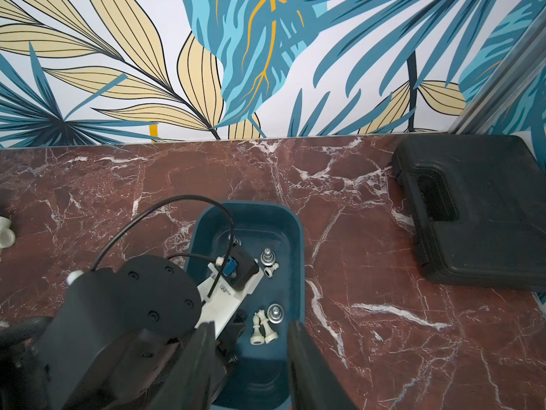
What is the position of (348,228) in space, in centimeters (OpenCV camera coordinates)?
(12.8, 3.8, 41.9)

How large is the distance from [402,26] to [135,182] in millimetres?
548

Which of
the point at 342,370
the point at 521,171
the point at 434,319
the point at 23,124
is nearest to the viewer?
the point at 342,370

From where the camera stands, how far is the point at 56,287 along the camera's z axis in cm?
36.0

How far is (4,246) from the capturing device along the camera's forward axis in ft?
1.244

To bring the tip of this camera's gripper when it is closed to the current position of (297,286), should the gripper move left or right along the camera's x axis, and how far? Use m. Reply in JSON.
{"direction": "right", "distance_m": 0.042}

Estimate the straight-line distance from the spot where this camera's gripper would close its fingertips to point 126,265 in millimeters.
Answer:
87

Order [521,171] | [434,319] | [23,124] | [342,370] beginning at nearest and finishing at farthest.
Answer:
1. [342,370]
2. [434,319]
3. [521,171]
4. [23,124]

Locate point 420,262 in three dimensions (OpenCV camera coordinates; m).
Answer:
(0.221, 0.080, 0.377)

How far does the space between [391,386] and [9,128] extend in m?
0.900

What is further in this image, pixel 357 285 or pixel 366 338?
pixel 357 285

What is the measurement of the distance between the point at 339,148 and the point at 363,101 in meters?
0.095

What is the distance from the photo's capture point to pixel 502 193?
1.231ft

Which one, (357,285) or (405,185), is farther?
(405,185)

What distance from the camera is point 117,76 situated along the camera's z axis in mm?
411

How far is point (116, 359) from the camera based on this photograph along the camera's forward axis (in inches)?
4.37

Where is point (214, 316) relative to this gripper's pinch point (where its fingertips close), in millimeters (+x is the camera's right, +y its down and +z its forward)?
(-46, 48, 118)

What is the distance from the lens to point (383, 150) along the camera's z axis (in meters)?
0.502

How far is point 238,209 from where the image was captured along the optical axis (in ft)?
1.239

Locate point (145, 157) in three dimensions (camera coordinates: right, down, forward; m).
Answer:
(-0.291, -0.101, 0.496)

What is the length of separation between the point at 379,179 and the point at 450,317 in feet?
0.747

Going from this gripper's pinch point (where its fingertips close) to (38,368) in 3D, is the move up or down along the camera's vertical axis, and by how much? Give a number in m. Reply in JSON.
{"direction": "down", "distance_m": 0.034}

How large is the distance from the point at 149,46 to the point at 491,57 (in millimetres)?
584

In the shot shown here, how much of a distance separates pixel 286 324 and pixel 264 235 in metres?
0.134

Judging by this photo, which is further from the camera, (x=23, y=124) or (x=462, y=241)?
(x=23, y=124)

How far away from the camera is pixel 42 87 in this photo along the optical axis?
416mm

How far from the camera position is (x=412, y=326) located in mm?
349
